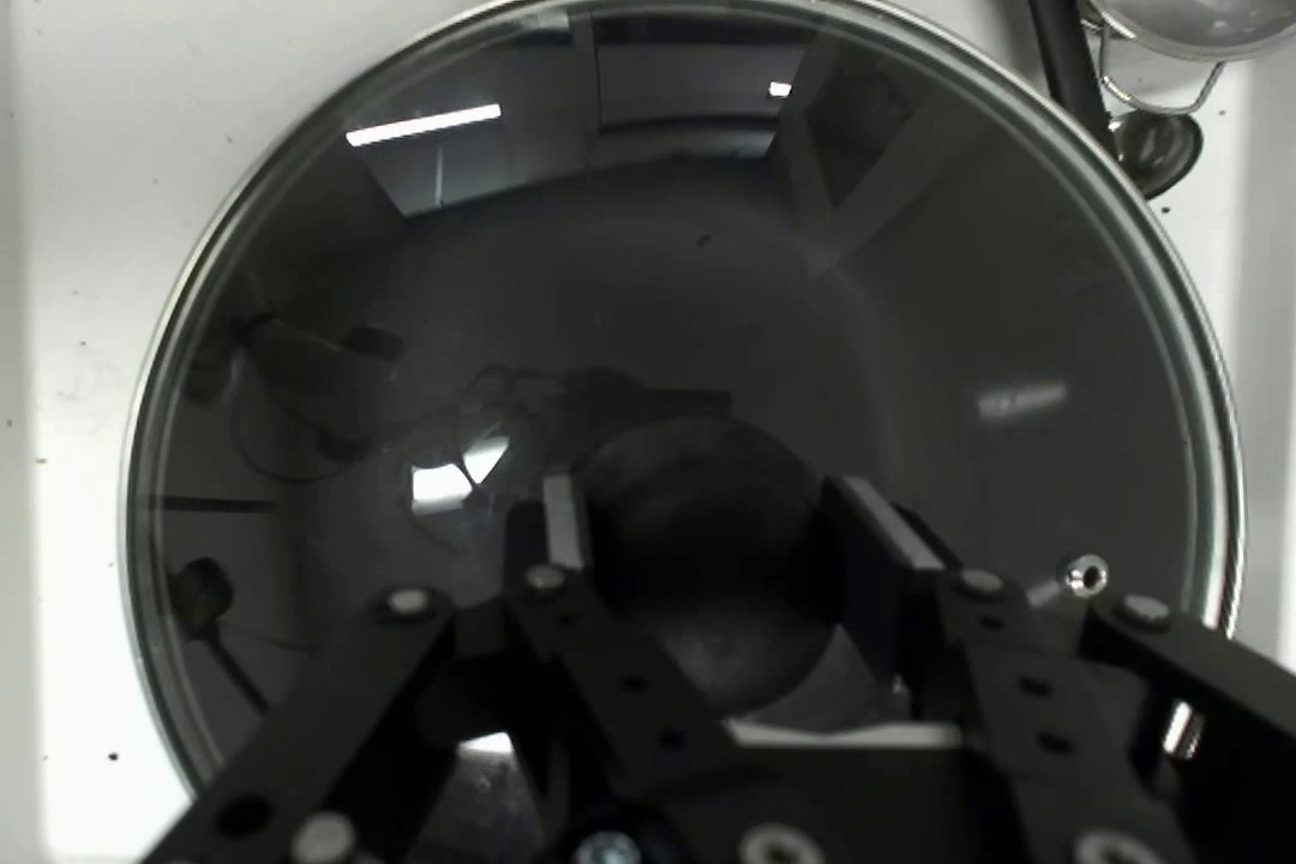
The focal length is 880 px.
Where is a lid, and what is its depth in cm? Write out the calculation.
Position in the image: (700, 244)
Edge pixels: (138, 412), (1203, 321)
Apparent size = √((1203 − 138)² + (412 − 321)²) = 1069 px
Physical size ≈ 23.3 cm
Distance = focal length × physical size ÷ apparent size = 880 × 23.3 ÷ 1069 = 19.2 cm
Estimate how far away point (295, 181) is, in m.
0.207
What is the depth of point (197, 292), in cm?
20.1
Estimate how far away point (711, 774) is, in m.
0.082
